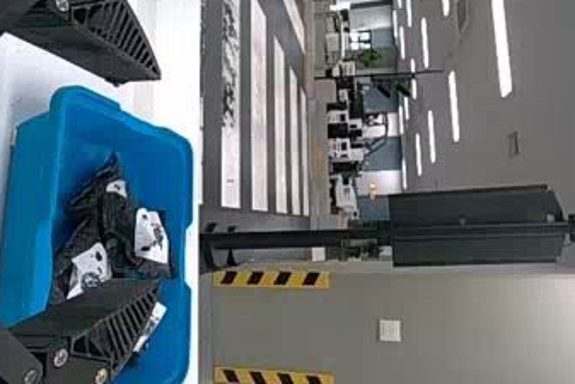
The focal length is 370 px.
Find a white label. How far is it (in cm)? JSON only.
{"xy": [151, 238], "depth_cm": 40.4}
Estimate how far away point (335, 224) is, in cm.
767.0
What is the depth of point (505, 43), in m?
4.119
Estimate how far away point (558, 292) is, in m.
2.100
